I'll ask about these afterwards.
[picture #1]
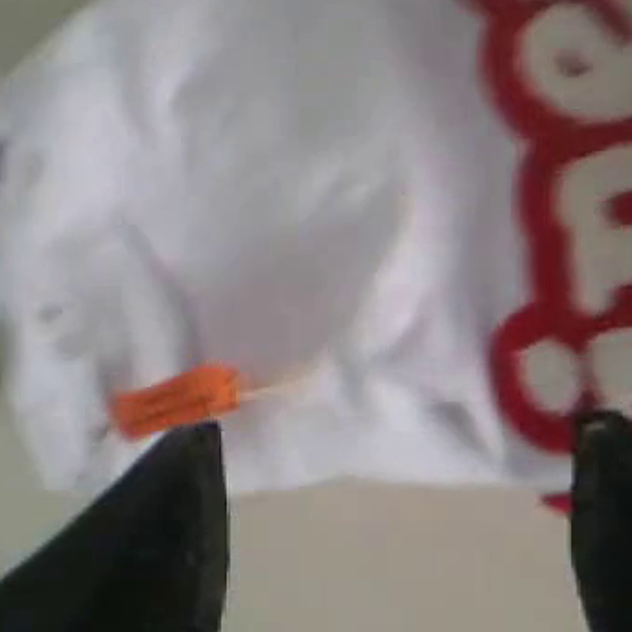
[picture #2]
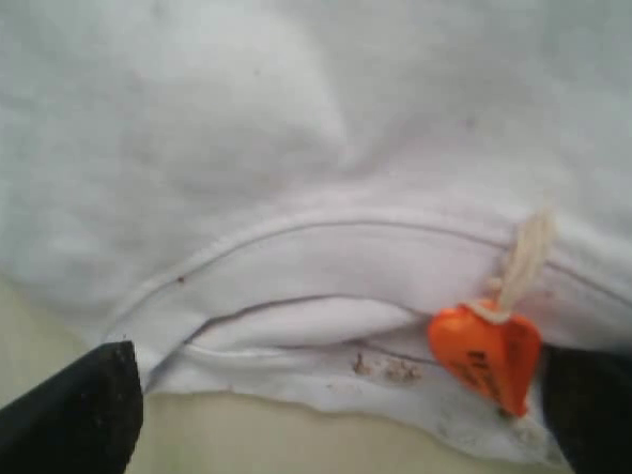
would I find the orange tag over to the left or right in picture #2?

Right

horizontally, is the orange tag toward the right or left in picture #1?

Left

